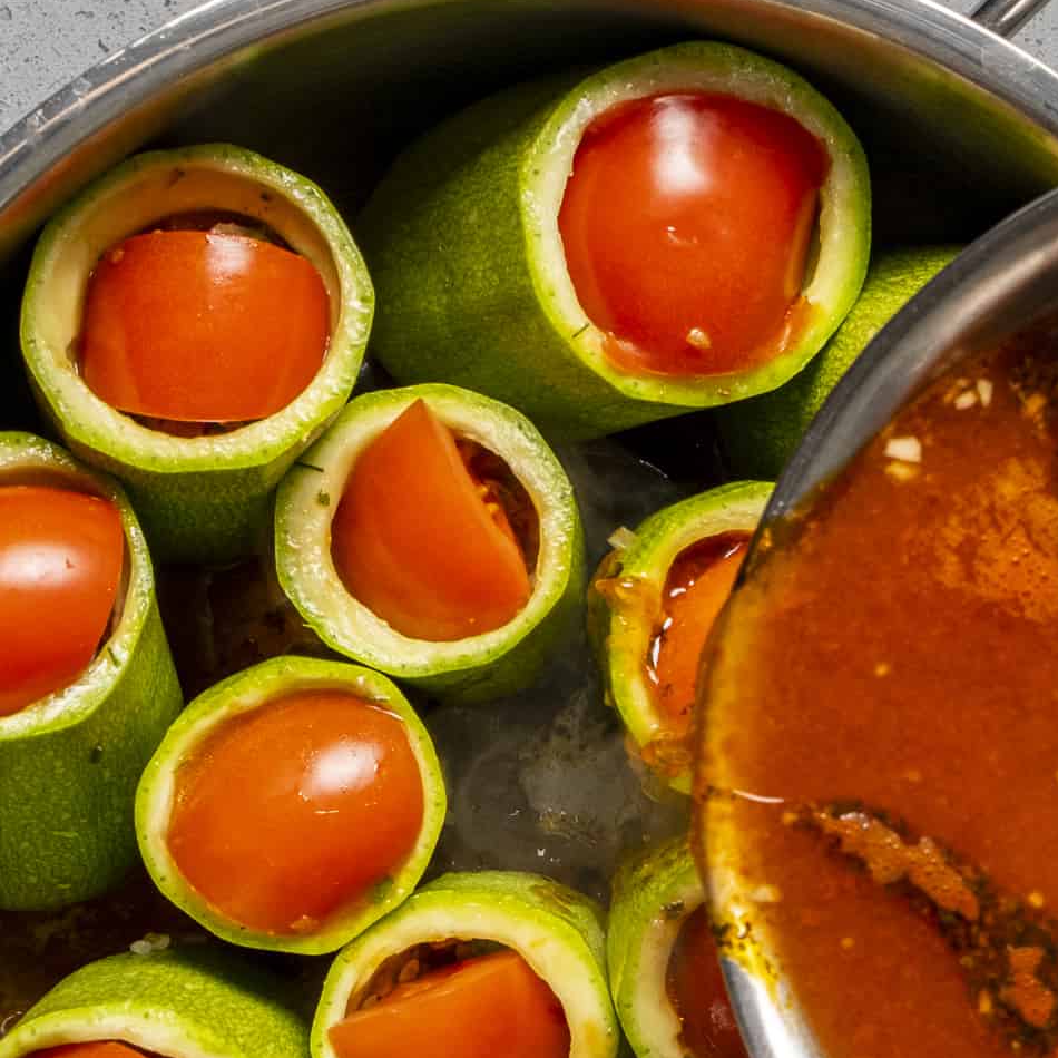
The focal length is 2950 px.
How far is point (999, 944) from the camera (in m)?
0.44
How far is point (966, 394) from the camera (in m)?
0.44
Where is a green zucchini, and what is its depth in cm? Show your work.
Position in the image: (516, 258)
Edges: (379, 291), (864, 175)
Size in the image = √((864 − 379)² + (291 − 175)²) = 499 px
Real size ≈ 8.1 cm
Depth = focal length × real size / size in the image = 2950 × 8.1 / 499 = 47.9 cm
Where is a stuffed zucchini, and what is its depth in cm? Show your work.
Position in the image: (621, 238)
Edges: (378, 291), (867, 186)
Size in the image = √((867 − 378)² + (291 − 186)²) = 500 px
Real size ≈ 8.1 cm
Depth = focal length × real size / size in the image = 2950 × 8.1 / 500 = 47.8 cm
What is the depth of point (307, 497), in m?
0.48
